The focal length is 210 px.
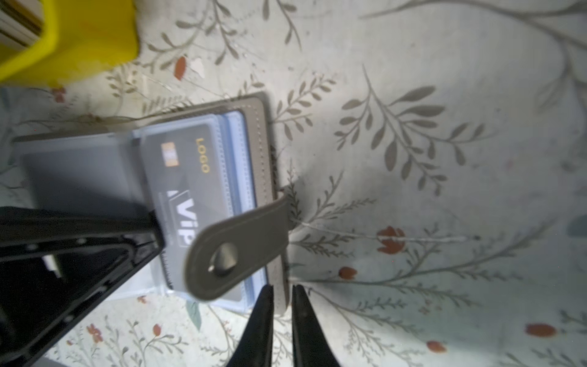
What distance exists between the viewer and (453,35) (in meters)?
0.070

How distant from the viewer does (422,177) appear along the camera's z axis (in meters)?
0.081

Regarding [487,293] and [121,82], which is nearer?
[487,293]

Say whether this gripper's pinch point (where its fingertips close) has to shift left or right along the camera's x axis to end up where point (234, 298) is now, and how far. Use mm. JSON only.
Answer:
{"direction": "left", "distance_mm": 26}

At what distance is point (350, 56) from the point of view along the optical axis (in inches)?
3.19

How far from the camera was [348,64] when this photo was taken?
82mm

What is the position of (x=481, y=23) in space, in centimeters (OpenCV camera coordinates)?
(6.5, -4.8, 6.8)

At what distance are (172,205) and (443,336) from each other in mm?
141

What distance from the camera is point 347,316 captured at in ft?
0.335

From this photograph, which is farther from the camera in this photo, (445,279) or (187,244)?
(187,244)

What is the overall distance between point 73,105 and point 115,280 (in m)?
0.111

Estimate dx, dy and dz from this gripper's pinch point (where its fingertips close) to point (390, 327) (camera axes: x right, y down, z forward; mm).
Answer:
(51, 15, 2)

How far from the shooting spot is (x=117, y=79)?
0.120m

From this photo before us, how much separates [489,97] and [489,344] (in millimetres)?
92

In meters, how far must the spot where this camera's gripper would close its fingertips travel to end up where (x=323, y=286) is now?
0.023

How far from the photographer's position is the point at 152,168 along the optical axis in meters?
0.110

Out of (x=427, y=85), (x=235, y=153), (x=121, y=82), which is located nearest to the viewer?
(x=427, y=85)

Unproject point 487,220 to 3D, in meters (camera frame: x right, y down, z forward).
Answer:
(0.077, 0.015, 0.077)

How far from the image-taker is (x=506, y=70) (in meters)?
0.068

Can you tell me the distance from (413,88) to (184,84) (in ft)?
0.344

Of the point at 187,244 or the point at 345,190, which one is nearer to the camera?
the point at 345,190

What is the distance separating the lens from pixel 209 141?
95 millimetres

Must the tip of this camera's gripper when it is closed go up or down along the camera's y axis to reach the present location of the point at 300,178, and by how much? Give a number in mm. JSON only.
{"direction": "up", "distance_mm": 51}

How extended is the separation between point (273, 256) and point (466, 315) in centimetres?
8.4

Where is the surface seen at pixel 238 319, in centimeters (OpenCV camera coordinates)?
(-2.7, 8.0, 12.5)

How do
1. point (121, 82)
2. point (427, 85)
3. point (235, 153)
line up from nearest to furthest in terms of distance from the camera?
point (427, 85)
point (235, 153)
point (121, 82)
